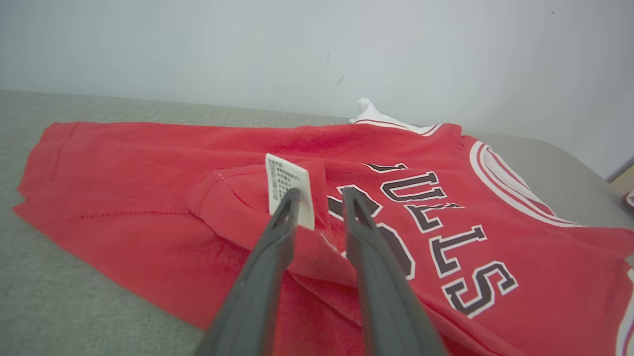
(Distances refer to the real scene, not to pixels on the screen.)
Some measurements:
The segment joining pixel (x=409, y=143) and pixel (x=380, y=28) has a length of 0.260 m.
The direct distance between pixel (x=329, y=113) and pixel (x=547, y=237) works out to 0.391 m.
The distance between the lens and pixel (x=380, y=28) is 0.402 m.
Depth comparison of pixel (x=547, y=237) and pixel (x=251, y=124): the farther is pixel (x=251, y=124).
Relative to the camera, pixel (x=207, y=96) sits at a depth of 0.410 m.
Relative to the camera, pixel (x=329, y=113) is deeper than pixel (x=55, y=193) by 0.347 m.
